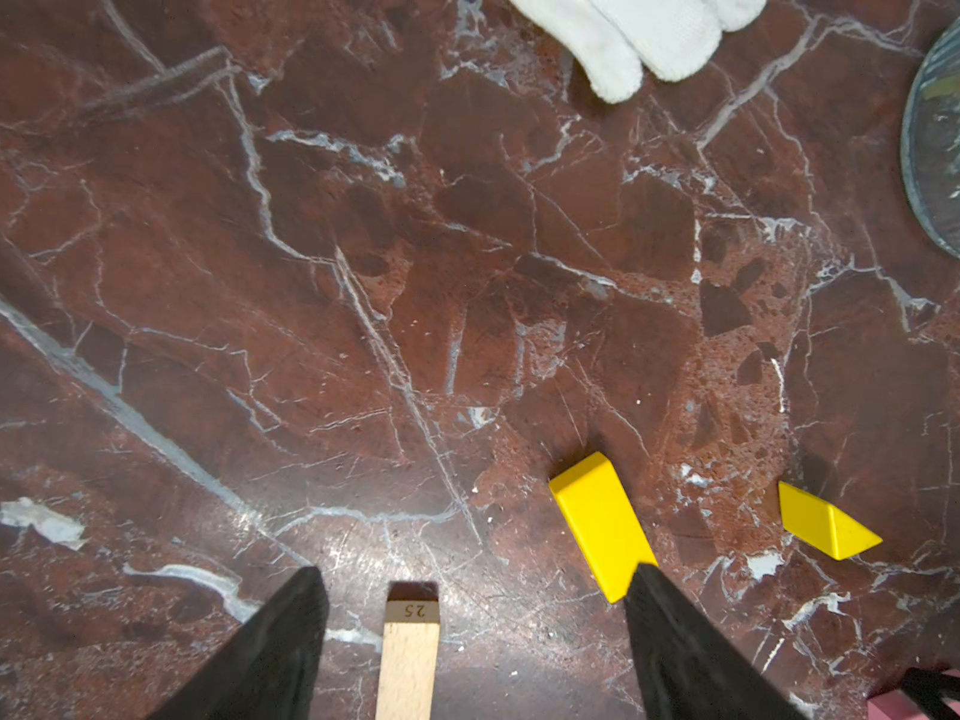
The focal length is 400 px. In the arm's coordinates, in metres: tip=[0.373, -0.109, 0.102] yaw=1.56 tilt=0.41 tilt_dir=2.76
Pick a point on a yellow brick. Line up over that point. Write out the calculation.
Yellow brick: at (596, 517)
Going straight down, the gripper lands at: (446, 457)
Gap right in the image ≈ 0.066 m
Gap up in the image ≈ -0.024 m
Image right, in the arm's axes = (cos(yaw), sin(yaw)) = (cos(1.56), sin(1.56)) = (0.011, 1.000)
Image up, in the arm's axes = (-sin(yaw), cos(yaw)) = (-1.000, 0.011)
Move = gap right * image right + gap up * image up = 0.066 * (0.011, 1.000) + (-0.024) * (-1.000, 0.011) = (0.025, 0.066) m
New position = tip + move = (0.373, -0.109) + (0.025, 0.066) = (0.398, -0.043) m
Length of the move = sqrt(0.025^2 + 0.066^2) = 0.071 m
Lined up already (within 0.02 m)? 0.071 >= 0.02, so no
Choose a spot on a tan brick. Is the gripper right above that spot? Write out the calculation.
Tan brick: at (409, 648)
Going straight down, the gripper lands at: (446, 457)
Gap right in the image ≈ -0.018 m
Gap up in the image ≈ -0.075 m
Image right, in the arm's axes = (cos(yaw), sin(yaw)) = (cos(1.56), sin(1.56)) = (0.011, 1.000)
Image up, in the arm's axes = (-sin(yaw), cos(yaw)) = (-1.000, 0.011)
Move = gap right * image right + gap up * image up = -0.018 * (0.011, 1.000) + (-0.075) * (-1.000, 0.011) = (0.075, -0.019) m
New position = tip + move = (0.373, -0.109) + (0.075, -0.019) = (0.448, -0.128) m
Length of the move = sqrt(0.075^2 + (-0.019)^2) = 0.077 m
Lined up (within 0.02 m)? 0.077 >= 0.02, so no
